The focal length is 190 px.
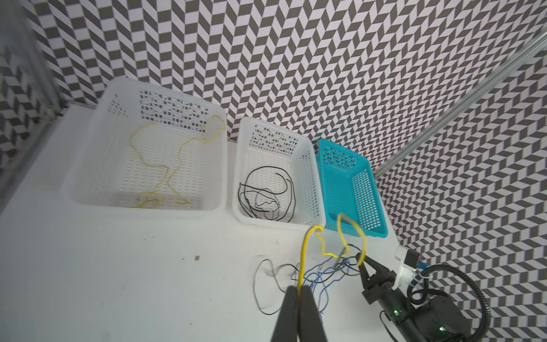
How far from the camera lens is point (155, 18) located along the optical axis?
434 millimetres

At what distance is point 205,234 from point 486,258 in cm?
87.0

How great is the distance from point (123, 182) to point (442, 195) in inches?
41.23

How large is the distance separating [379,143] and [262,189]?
21.76 inches

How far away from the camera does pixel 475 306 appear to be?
63.5cm

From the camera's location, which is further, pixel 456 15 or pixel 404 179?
pixel 404 179

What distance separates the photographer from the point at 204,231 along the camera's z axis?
0.50 m

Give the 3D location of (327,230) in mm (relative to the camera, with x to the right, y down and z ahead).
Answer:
(123, 153, 695)

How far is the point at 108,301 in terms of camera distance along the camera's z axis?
1.155 feet

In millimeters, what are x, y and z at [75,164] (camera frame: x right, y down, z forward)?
(-408, -37, 357)

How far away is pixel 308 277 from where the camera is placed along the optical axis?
1.854 feet

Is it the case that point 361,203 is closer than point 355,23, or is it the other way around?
point 355,23

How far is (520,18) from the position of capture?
51.2 centimetres

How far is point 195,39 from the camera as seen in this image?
1.550ft

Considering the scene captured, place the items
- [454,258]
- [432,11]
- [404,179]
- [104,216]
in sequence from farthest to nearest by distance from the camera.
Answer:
[404,179] > [454,258] > [432,11] > [104,216]

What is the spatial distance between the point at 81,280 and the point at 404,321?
621 millimetres

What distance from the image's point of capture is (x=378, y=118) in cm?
72.9
